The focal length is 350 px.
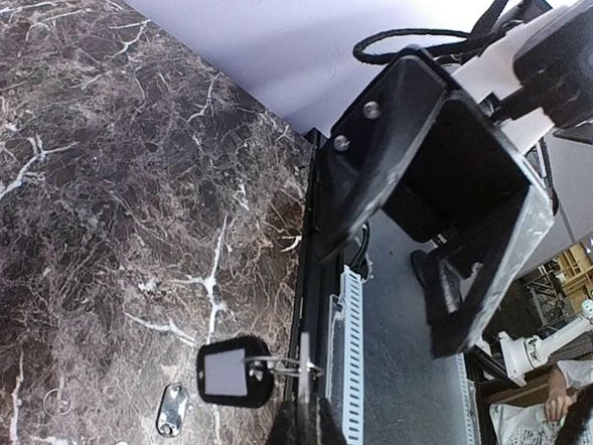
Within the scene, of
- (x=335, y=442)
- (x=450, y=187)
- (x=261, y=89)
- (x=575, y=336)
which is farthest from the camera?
(x=575, y=336)

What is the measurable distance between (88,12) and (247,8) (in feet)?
0.97

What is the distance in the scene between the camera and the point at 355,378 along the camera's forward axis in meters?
0.41

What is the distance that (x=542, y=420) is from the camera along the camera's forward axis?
0.68 meters

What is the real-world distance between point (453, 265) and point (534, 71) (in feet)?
0.30

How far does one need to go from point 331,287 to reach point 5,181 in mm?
419

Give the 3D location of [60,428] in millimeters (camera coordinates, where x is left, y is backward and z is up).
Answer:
(167, -174, -144)

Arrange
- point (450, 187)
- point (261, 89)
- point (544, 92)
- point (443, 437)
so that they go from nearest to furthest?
point (544, 92), point (450, 187), point (443, 437), point (261, 89)

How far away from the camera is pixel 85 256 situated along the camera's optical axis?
0.26m

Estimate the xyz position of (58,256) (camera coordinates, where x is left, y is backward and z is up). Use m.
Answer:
(0.199, -0.242, -0.027)

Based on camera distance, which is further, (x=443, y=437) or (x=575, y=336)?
(x=575, y=336)

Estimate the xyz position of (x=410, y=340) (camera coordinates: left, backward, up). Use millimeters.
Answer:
(-197, -552, -204)

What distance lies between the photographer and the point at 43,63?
0.31 metres

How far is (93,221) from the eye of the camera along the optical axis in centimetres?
28.2

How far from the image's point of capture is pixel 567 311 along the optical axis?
16.521 feet

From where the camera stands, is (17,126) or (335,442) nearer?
(335,442)

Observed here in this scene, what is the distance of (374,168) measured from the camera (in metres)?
0.10

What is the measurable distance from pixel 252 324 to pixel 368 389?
0.19 metres

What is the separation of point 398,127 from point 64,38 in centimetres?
48.8

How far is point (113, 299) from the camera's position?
0.855 feet

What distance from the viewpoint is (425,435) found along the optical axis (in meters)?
0.44

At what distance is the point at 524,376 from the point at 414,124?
1094 mm

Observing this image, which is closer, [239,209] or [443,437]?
[239,209]
